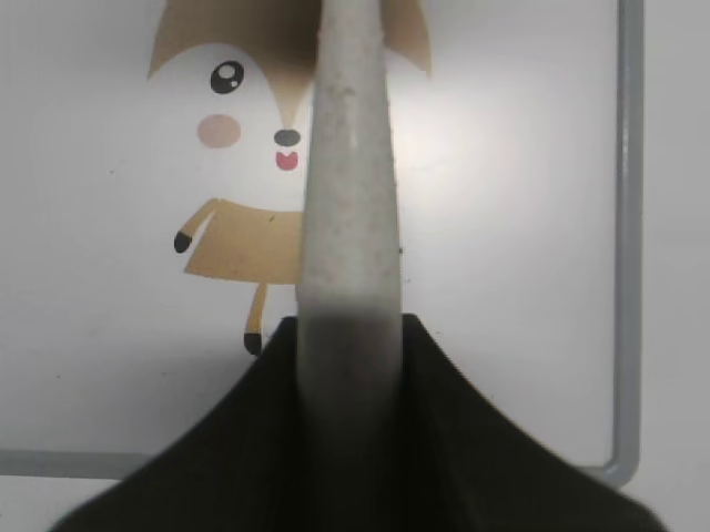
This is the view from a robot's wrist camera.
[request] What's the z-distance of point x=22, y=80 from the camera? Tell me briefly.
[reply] Maybe 0.179 meters.
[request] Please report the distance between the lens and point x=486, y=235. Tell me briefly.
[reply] Somewhere near 0.169 meters.
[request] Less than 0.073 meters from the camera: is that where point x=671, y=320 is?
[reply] No.
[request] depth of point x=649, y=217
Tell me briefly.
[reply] Around 0.172 meters.
